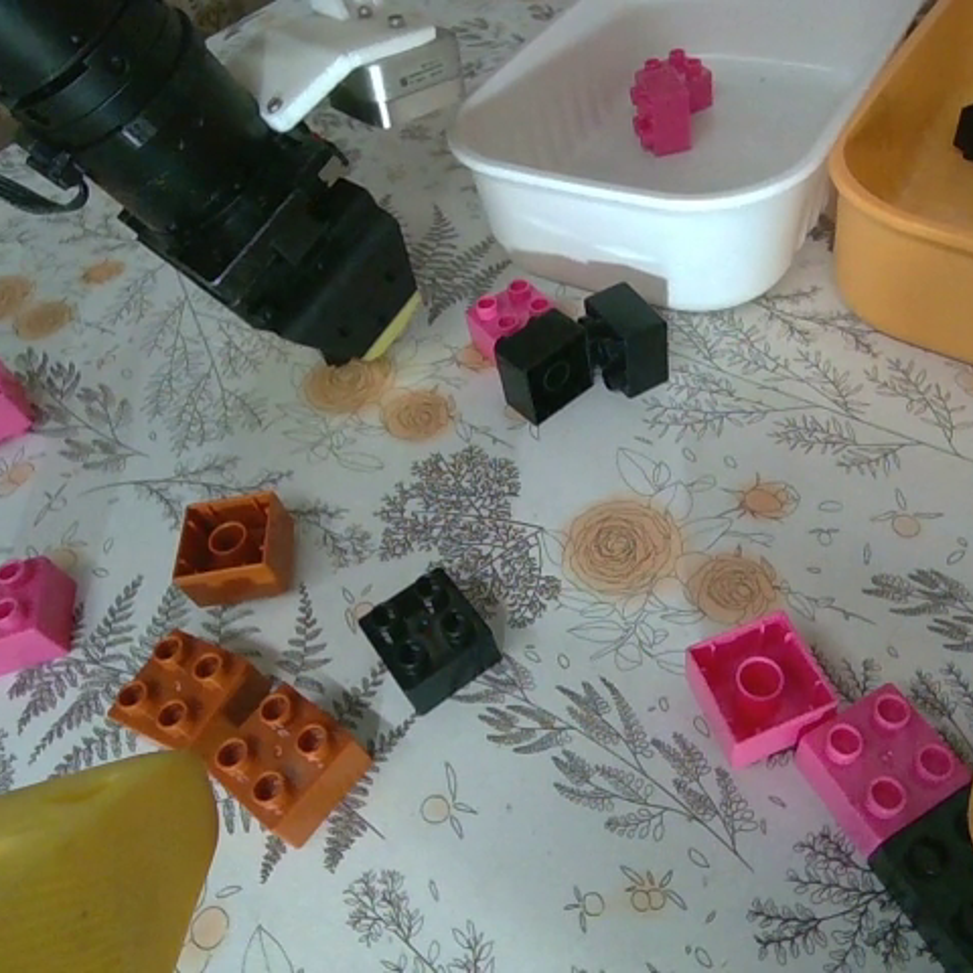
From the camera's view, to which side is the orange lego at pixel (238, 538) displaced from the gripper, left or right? left
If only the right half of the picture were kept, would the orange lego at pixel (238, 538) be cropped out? yes
